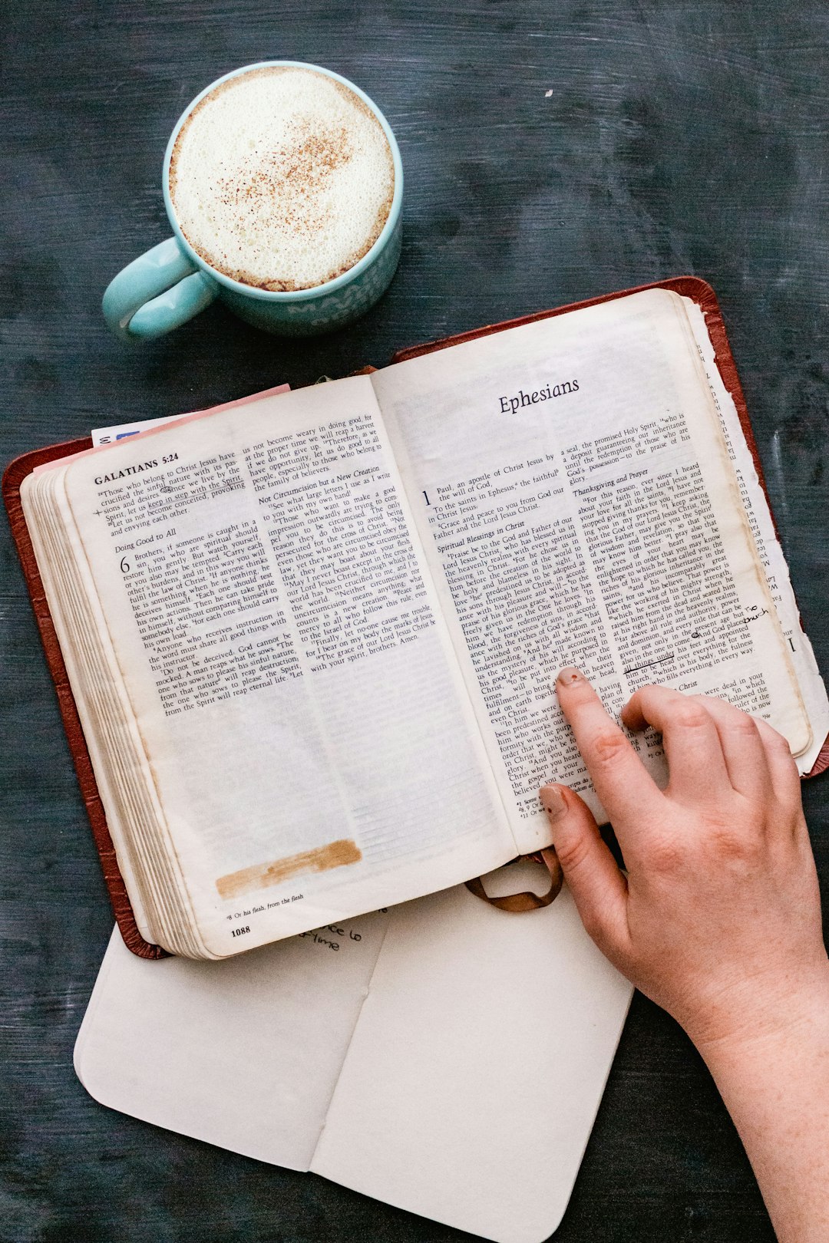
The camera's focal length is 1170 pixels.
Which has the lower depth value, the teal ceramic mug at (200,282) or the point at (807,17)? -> the teal ceramic mug at (200,282)
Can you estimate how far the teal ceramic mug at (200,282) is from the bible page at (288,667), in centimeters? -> ~15.7 cm
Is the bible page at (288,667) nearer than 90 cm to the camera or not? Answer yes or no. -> yes
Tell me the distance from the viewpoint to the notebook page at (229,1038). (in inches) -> ~20.1 in
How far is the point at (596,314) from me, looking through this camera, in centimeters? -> ~49.8 cm
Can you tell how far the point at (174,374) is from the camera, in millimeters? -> ~509 mm
